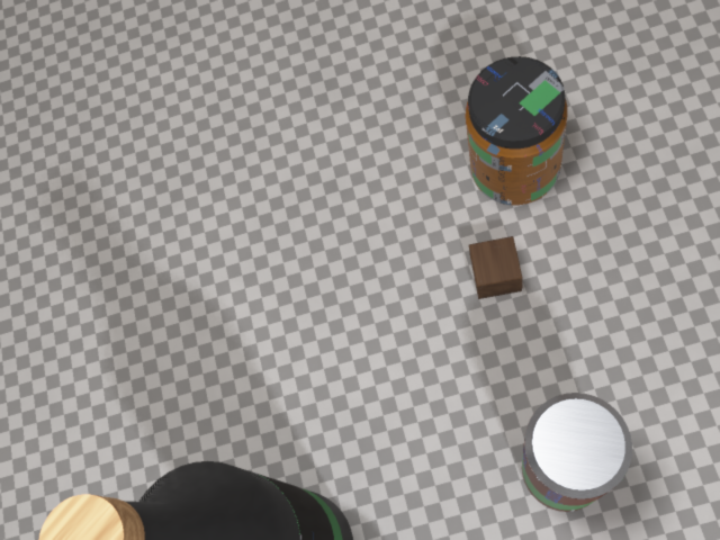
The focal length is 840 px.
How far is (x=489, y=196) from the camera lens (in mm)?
603

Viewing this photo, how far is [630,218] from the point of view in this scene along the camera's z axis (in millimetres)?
590

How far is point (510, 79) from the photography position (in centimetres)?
52.6

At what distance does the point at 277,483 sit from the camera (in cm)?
43.7

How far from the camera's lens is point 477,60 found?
652 mm

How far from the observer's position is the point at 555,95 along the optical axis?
1.698ft

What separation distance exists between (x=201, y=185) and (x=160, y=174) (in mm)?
37

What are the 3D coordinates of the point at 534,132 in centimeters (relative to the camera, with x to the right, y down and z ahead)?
(10.7, -8.4, 51.2)

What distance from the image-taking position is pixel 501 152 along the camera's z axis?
0.531m

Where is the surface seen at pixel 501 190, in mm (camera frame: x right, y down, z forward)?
(98, -55, 583)

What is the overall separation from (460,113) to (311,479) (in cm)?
29.4

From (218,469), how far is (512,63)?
1.020 feet

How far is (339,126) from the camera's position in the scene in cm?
65.4

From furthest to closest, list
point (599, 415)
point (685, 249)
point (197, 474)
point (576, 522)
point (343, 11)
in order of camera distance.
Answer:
point (343, 11), point (685, 249), point (576, 522), point (599, 415), point (197, 474)

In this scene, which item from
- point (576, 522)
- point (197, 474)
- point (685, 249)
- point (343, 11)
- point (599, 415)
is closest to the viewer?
point (197, 474)

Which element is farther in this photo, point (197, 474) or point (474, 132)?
point (474, 132)

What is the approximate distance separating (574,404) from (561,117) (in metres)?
0.192

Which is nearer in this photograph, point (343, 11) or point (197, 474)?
point (197, 474)

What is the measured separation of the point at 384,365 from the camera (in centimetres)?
58.7

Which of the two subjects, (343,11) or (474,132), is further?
(343,11)

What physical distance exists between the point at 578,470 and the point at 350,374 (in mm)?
210

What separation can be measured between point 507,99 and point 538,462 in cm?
22.8

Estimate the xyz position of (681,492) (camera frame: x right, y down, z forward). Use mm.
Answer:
(203, 140, 528)
